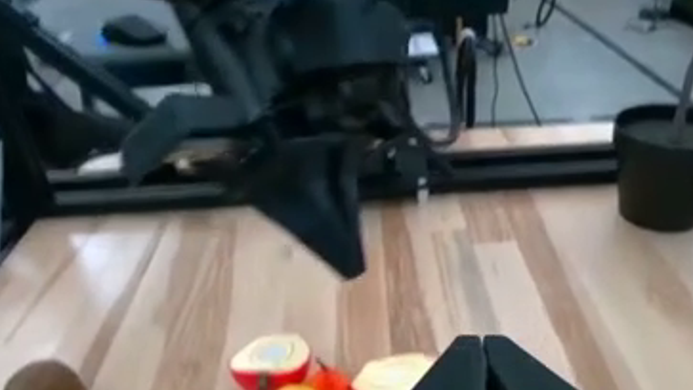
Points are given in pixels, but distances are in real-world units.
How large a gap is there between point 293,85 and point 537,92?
346.2 centimetres

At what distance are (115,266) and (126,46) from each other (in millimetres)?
562

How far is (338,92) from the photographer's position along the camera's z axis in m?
0.34

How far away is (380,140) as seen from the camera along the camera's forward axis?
378 millimetres

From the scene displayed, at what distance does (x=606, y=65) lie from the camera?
3956mm

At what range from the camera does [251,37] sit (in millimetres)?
327

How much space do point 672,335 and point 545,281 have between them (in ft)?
0.39

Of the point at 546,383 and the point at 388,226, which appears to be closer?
the point at 546,383

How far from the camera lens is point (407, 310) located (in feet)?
1.69

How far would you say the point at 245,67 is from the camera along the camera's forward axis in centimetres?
32.6

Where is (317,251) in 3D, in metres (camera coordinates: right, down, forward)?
(-0.015, 0.031, 0.337)

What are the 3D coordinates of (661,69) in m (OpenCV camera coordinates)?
(1.982, -0.794, 3.762)

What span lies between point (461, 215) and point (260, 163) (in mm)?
369

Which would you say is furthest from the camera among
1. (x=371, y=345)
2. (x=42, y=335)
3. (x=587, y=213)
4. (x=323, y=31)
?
(x=587, y=213)

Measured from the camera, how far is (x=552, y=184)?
692 millimetres

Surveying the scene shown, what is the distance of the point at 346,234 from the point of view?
333 millimetres

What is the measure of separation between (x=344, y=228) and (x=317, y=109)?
0.208 ft

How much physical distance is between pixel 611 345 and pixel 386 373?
0.19 m

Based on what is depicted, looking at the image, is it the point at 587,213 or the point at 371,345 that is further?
the point at 587,213

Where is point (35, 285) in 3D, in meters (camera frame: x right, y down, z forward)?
(-0.281, 0.084, 0.594)

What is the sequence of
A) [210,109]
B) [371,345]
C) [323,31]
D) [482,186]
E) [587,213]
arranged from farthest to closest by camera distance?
[482,186]
[587,213]
[371,345]
[323,31]
[210,109]

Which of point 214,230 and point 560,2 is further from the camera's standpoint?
point 560,2

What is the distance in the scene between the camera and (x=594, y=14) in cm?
502.1
